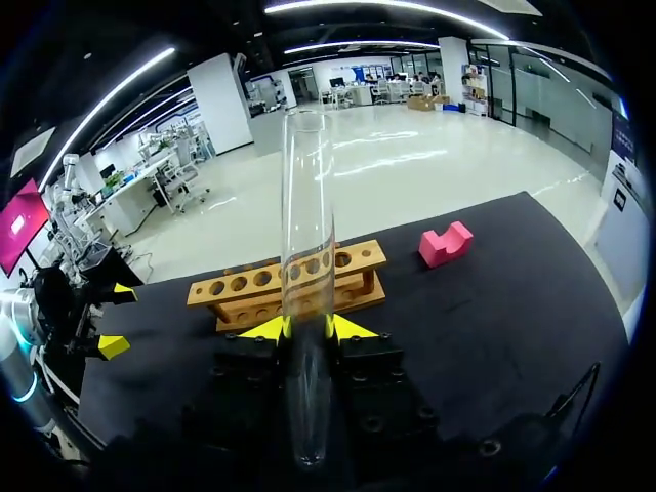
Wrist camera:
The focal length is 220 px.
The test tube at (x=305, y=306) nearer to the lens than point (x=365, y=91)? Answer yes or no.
yes
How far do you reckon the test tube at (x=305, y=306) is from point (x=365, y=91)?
687 cm
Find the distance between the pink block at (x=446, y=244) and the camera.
29 cm
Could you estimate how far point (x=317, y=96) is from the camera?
559 cm
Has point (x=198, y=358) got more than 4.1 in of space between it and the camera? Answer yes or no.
yes
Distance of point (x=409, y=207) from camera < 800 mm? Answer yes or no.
no
